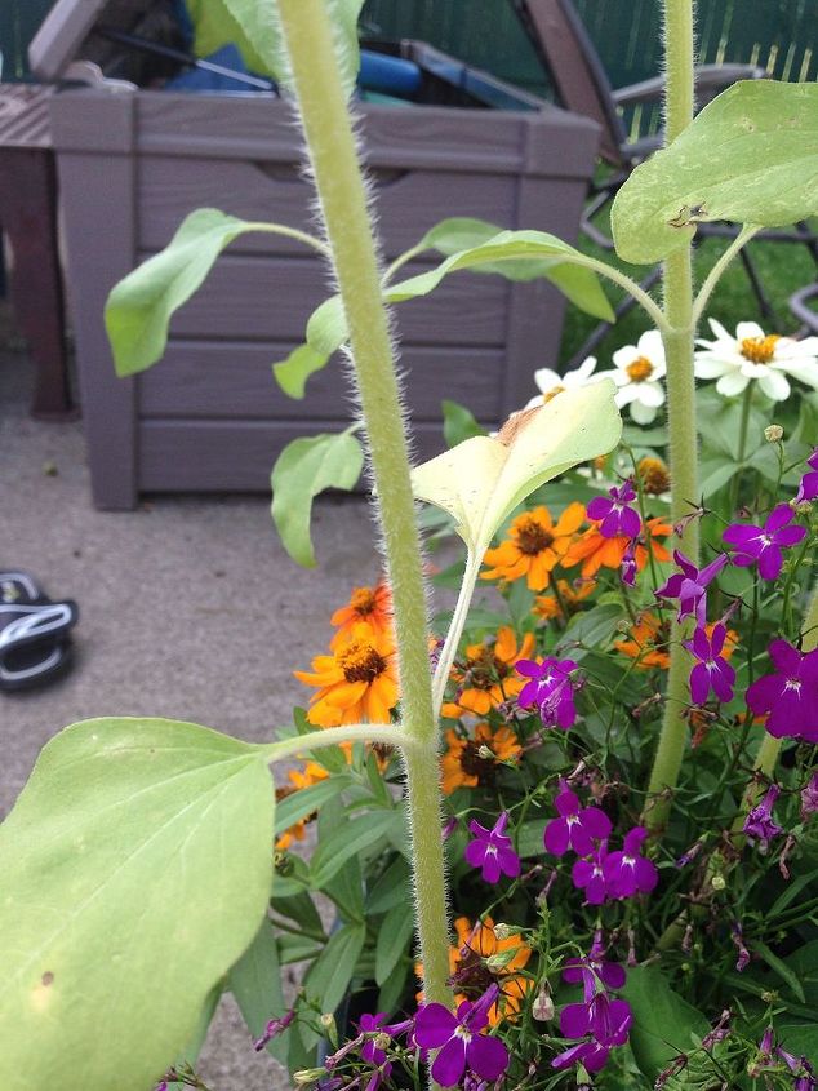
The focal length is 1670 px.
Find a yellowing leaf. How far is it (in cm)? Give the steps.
Location: (518, 460)
Opposite edges: (438, 506), (613, 403)
Apparent size = √((613 - 438)² + (506 - 403)²) = 203 px
Actual size ≈ 7.7 cm
Distance = focal length · actual size / apparent size = 1670 · 7.7 / 203 = 63.3 cm
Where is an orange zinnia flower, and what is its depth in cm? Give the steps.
Location: (480, 972)
Opposite edges: (454, 922), (519, 1012)
Apparent size = √((519 - 454)² + (1012 - 922)²) = 111 px
Actual size ≈ 4.5 cm
Distance = focal length · actual size / apparent size = 1670 · 4.5 / 111 = 67.7 cm
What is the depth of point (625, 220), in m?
0.534
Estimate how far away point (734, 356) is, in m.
0.867
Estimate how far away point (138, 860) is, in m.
0.493
